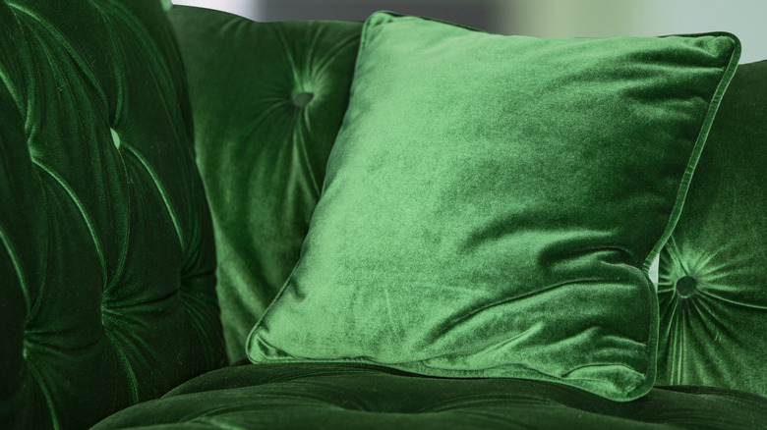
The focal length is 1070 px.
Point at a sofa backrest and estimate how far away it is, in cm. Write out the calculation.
Location: (261, 141)
Edges: (243, 356), (269, 24)
Size in pixels = √((269 − 243)² + (356 − 24)²) = 333 px
Physical size ≈ 41.8 cm
Distance = focal length × physical size ÷ size in pixels = 1070 × 41.8 ÷ 333 = 134.3 cm
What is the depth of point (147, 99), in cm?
120.6
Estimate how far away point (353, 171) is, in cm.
114.0
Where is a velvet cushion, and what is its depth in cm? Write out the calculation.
Location: (500, 205)
Edges: (252, 358), (736, 56)
Size in pixels = √((736 − 252)² + (358 − 56)²) = 570 px
Physical size ≈ 58.1 cm
Distance = focal length × physical size ÷ size in pixels = 1070 × 58.1 ÷ 570 = 109.1 cm
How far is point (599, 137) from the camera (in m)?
1.093
